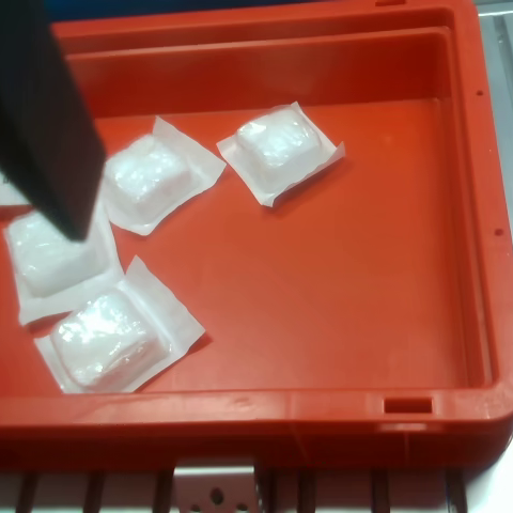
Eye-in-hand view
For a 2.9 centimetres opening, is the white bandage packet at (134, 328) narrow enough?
no

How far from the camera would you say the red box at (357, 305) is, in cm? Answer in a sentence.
In camera coordinates, the red box at (357, 305) has a depth of 41.1 centimetres.

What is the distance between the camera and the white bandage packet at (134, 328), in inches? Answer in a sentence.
In camera coordinates, the white bandage packet at (134, 328) has a depth of 15.1 inches.

